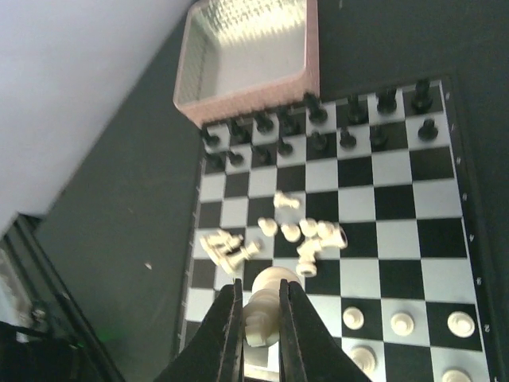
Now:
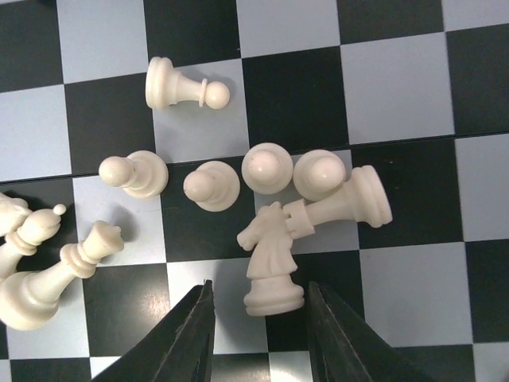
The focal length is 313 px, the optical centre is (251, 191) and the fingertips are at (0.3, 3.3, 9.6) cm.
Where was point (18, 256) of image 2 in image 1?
[227, 250]
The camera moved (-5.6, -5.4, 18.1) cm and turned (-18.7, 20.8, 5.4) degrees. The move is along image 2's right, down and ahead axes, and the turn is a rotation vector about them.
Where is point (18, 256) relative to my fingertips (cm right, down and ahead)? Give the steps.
Same point in image 1: (227, 250)
Lens distortion: small
Without the rotation = (227, 250) rotated by (18.7, -20.8, -5.4) degrees = (105, 155)
Shift in y = 155 - 256 = -101 px
Pixels from centre = 155 - 191 = -36 px
Depth = (focal length * move down - pixels from centre * move ahead) / shift = (313 * (-5.4) - (-36) * 18.1) / (-101) = (-1690.2 - (-651.6)) / (-101) = -1038.6 / (-101) = 10.3 cm
Right of the camera = (x - centre x) * depth / focal length = (18 - 251) * 10.3 / 313 = -7.7 cm
Down from the camera = (y - centre y) * depth / focal length = (256 - 191) * 10.3 / 313 = 2.1 cm
Offset = (right, down, depth) - fingertips = (-7.7, 2.1, 10.3) - (0.3, 3.3, 9.6) = (-8.0, -1.2, 0.7) cm
Between the fingers? no
